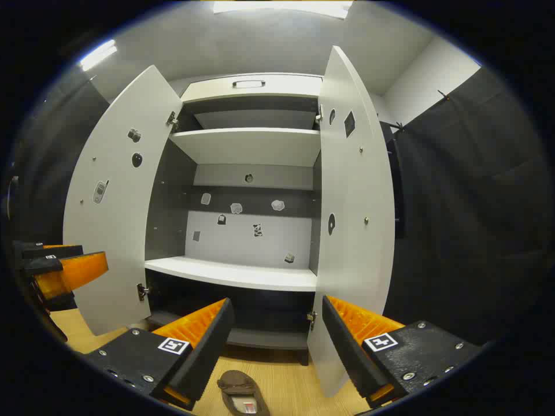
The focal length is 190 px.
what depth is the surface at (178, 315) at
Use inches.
The surface at (178, 315) is at a depth of 16.2 inches.
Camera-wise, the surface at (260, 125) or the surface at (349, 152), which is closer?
In the depth comparison of the surface at (260, 125) and the surface at (349, 152), the closer one is the surface at (349, 152).
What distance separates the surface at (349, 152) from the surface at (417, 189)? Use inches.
Measured in 3D, the distance from the surface at (349, 152) to the surface at (417, 189) is 39.0 inches.
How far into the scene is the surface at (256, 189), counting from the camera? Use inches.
In camera coordinates, the surface at (256, 189) has a depth of 29.4 inches.
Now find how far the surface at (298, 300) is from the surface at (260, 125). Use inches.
Straight-line distance, the surface at (260, 125) to the surface at (298, 300): 32.3 inches.
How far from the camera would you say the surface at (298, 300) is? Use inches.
The camera depth at the surface at (298, 300) is 23.6 inches.
